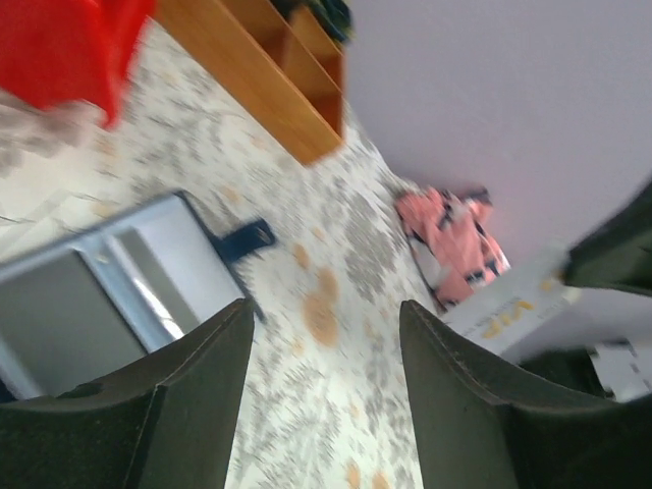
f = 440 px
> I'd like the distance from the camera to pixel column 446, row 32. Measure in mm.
605
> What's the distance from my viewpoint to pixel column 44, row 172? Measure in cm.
21.5
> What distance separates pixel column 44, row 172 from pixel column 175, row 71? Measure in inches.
6.1
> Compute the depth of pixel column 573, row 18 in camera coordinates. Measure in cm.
56.0
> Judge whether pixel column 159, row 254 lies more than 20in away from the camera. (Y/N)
N
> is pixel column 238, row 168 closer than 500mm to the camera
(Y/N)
Y
